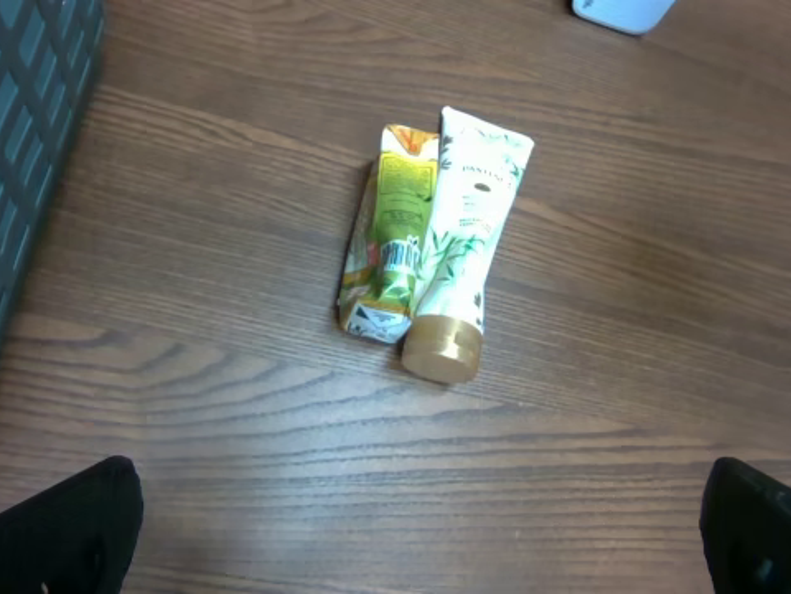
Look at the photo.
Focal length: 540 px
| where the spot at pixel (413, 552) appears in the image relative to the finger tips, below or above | below |
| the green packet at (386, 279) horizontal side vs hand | left |
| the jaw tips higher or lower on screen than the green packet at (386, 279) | lower |
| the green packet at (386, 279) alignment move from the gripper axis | left 15 mm / down 53 mm |
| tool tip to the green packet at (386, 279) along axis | 208 mm |
